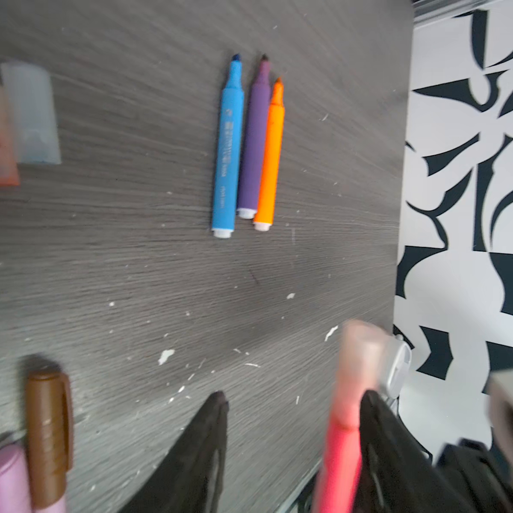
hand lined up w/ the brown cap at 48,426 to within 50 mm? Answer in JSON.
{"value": false}
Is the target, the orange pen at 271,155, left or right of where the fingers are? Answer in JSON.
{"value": "left"}
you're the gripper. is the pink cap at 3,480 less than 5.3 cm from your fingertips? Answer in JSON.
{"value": false}
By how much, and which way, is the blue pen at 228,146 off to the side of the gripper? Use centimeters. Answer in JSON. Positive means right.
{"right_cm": -4.2}
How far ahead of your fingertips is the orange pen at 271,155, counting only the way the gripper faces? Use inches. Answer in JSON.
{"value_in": 7.0}
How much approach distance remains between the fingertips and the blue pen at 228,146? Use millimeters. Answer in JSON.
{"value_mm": 148}
